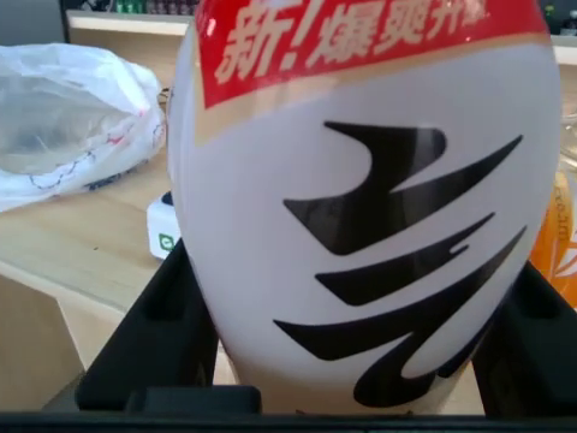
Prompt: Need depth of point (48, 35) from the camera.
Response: 739 millimeters.

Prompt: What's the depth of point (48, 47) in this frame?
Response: 592 millimeters.

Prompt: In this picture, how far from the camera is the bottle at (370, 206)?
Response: 58 millimeters.

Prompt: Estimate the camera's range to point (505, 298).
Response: 78 millimeters.

